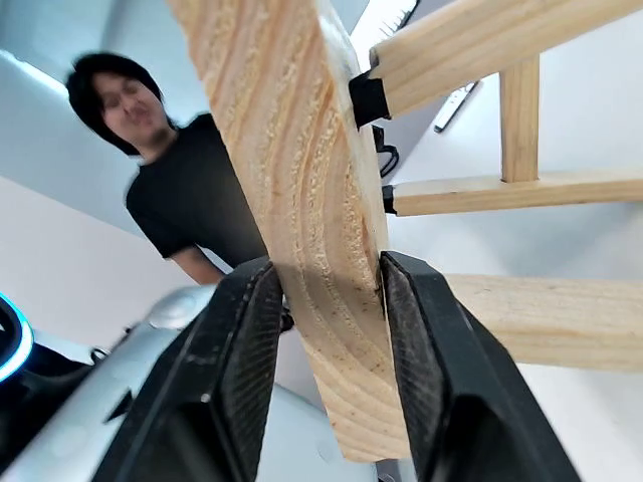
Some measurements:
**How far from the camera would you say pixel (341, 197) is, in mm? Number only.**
82

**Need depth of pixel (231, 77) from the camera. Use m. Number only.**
0.074

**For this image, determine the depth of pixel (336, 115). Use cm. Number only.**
7.4

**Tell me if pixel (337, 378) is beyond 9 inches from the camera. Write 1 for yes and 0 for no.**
0

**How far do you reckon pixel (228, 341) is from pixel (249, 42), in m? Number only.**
0.066

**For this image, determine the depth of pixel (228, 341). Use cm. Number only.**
6.0

